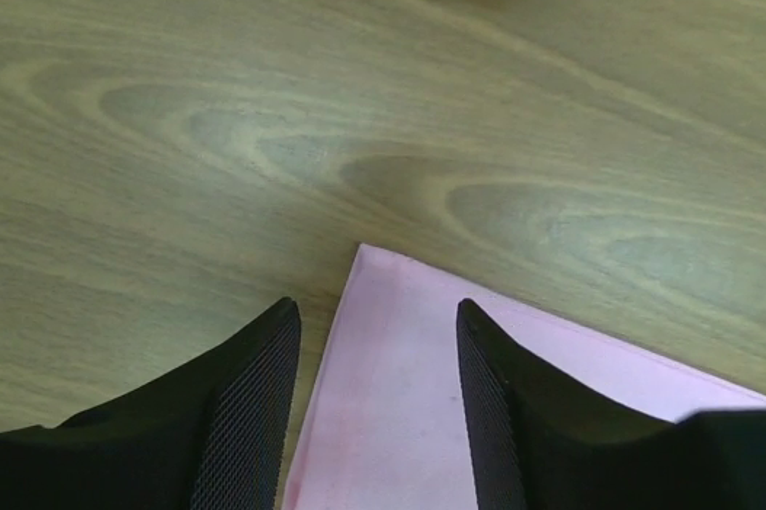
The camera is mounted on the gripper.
Prompt: Compute the distance between the fingertips and the pink cloth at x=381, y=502.
Response: 8.2 cm

